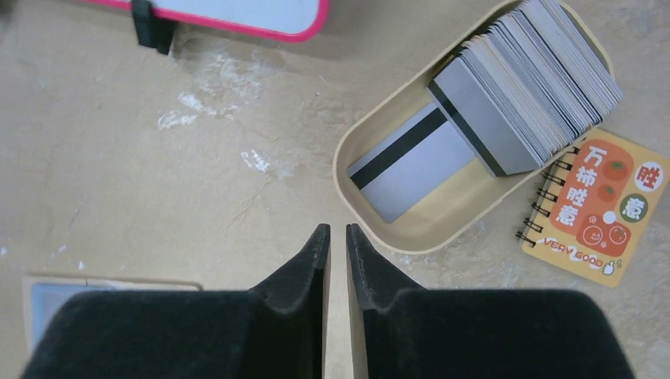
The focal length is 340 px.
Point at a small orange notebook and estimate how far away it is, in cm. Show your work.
Pixel: (601, 193)
Opposite edges: (564, 268), (623, 140)
Apparent size = sqrt((623 - 564)^2 + (268 - 140)^2) = 141 px
True size ≈ 10.3 cm
Depth = focal length * true size / apparent size = 340 * 10.3 / 141 = 24.8 cm
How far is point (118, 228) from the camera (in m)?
0.289
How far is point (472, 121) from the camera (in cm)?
23.6
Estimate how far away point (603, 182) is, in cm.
25.0
